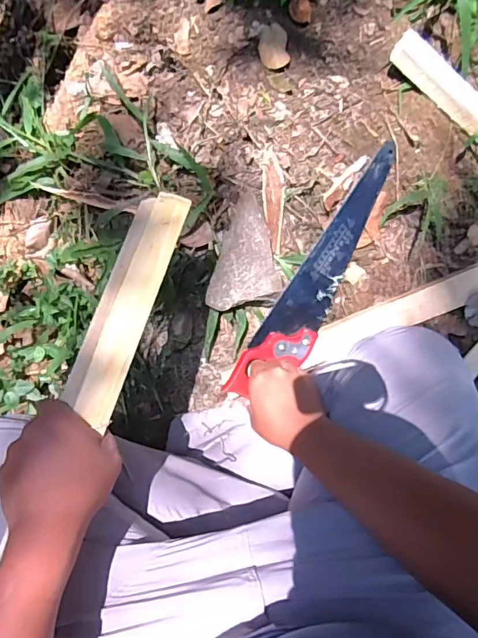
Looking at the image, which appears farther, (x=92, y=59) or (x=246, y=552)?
(x=92, y=59)

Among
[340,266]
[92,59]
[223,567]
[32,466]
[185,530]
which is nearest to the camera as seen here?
[32,466]

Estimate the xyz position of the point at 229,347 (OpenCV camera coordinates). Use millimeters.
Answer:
(-15, 45, 744)

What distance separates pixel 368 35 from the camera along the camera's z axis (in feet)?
2.554

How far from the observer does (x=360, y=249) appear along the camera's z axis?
2.469 ft

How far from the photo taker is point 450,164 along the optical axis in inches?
30.79

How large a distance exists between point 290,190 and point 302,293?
168mm

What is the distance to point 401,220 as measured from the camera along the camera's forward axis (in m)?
0.777

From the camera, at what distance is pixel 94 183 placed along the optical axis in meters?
0.754

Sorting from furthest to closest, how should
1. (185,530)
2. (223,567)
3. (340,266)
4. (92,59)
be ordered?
(92,59) → (340,266) → (185,530) → (223,567)

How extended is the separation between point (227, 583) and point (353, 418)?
23.5cm

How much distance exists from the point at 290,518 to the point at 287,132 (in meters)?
0.566

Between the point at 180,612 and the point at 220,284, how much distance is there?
409 millimetres

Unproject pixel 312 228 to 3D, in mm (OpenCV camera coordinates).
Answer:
(119, -147, 750)

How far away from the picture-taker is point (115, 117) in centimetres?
76.6

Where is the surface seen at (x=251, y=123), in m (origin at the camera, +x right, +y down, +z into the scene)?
(0.021, -0.309, 0.731)

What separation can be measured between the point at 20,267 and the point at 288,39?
594 millimetres

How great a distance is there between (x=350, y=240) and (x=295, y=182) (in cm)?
12.7

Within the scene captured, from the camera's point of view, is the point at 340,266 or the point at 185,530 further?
the point at 340,266

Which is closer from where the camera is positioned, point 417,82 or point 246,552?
point 246,552

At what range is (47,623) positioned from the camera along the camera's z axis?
1.152ft

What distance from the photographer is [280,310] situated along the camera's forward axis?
0.695 m

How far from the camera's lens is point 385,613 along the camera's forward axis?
403 mm
